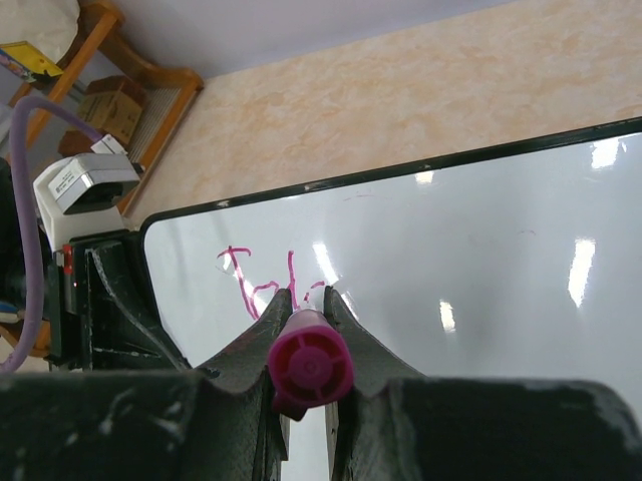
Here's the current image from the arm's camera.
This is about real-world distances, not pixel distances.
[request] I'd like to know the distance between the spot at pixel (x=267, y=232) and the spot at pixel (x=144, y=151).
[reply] 49.2 cm
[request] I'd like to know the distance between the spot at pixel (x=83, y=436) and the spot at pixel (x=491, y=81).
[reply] 47.1 cm
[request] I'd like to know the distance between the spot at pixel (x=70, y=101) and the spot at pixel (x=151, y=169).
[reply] 22.4 cm
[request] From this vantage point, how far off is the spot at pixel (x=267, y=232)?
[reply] 22.4 cm
